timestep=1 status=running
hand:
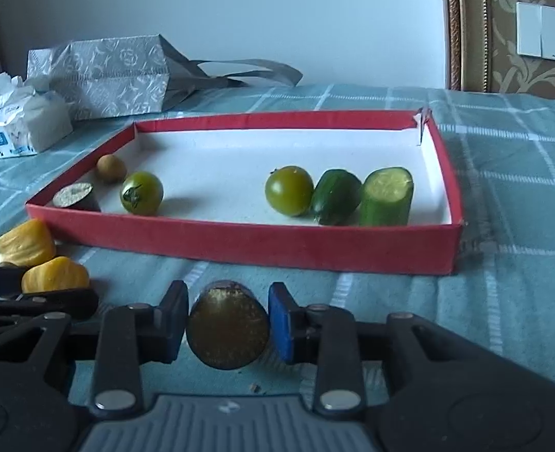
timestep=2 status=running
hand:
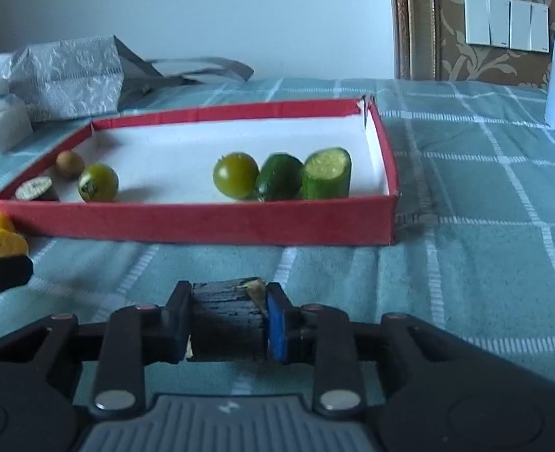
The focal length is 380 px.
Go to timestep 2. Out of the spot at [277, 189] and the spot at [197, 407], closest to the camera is the spot at [197, 407].
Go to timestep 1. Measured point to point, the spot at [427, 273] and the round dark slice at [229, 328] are 5 in apart.
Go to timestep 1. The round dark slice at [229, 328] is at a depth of 5 in.
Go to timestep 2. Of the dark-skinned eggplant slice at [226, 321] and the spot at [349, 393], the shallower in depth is the spot at [349, 393].
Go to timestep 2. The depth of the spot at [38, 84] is 20 in.
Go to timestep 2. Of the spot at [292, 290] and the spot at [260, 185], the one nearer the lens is the spot at [292, 290].
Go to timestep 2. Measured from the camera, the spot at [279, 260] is 9 in away.
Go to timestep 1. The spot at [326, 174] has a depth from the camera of 10 in.
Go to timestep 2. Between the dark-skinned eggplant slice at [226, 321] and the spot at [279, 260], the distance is 4 in.
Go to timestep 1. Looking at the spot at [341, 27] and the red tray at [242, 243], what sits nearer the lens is the red tray at [242, 243].
